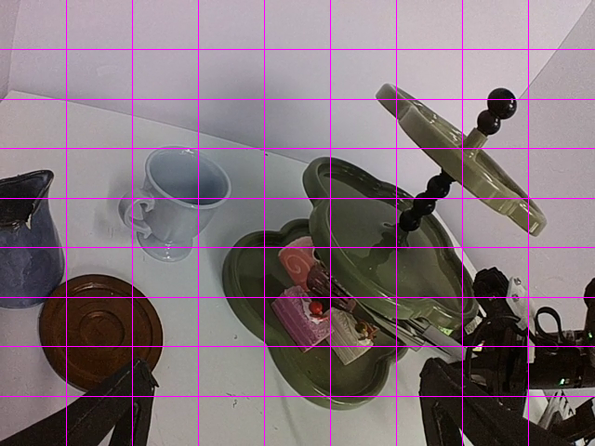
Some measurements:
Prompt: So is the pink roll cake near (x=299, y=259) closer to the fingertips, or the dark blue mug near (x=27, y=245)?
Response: dark blue mug

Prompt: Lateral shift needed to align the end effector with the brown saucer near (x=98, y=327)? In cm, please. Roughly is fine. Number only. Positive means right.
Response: -16

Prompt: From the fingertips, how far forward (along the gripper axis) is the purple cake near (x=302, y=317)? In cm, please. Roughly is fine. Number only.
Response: 18

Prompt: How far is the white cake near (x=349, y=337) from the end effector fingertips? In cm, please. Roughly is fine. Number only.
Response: 26

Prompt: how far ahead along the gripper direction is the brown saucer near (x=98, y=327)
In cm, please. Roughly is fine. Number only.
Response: 10

